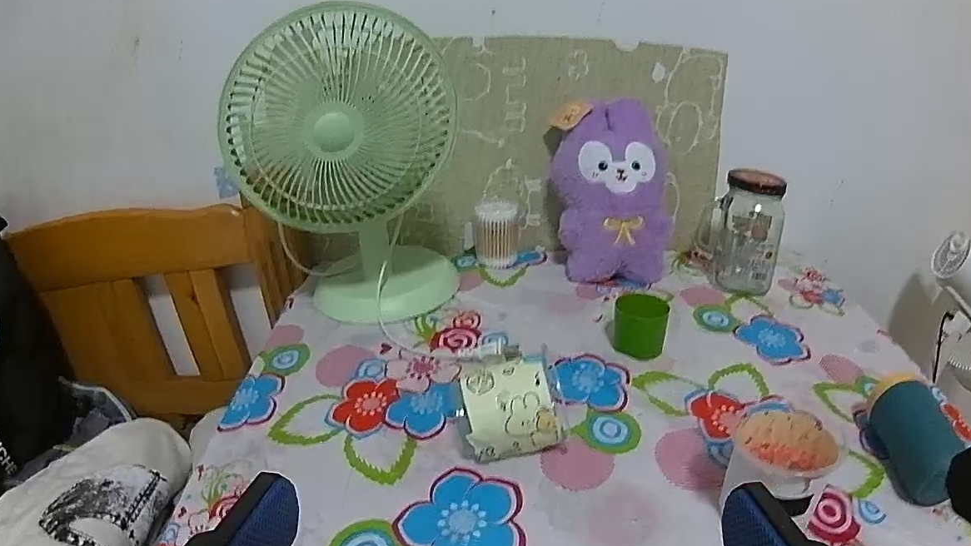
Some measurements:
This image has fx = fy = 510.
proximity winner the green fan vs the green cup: green fan
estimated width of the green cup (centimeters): 4.8
